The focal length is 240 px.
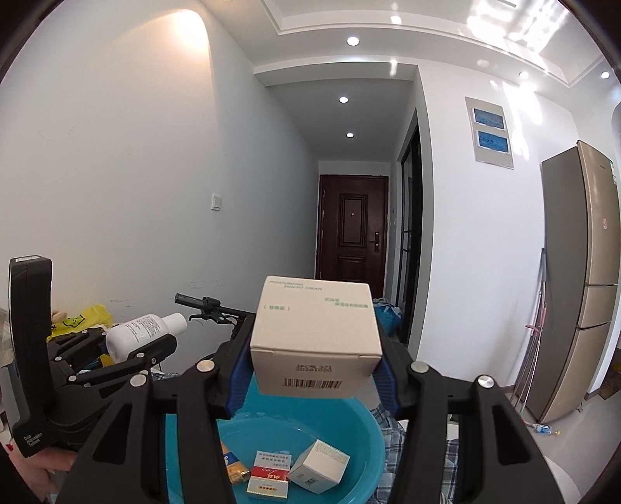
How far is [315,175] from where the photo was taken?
149.98 inches

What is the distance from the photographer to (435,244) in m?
1.28

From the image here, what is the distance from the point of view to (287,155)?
2.43 metres

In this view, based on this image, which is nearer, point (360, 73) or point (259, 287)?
point (360, 73)

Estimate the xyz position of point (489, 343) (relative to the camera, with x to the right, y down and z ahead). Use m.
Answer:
(1.244, 0.583, 1.224)

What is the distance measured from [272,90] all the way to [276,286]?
2.32m

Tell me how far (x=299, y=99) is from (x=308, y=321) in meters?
2.47

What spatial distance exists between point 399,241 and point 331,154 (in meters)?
1.86

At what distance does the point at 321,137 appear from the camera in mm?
3004

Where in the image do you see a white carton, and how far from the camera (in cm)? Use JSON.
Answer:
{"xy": [316, 337], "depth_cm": 8.6}

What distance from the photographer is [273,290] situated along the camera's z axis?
0.10 m

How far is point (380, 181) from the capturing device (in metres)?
3.84

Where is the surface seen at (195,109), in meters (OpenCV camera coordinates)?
(-0.594, -0.785, 0.967)

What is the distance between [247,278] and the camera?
178.8 cm

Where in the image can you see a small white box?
[320,471]

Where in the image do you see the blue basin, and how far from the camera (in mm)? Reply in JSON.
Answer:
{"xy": [373, 442], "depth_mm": 242}

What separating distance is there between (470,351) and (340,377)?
1704 millimetres

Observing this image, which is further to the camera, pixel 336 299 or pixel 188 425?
pixel 336 299

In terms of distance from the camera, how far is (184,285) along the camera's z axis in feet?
3.58

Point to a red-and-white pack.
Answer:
(270, 479)

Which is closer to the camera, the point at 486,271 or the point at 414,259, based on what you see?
the point at 486,271
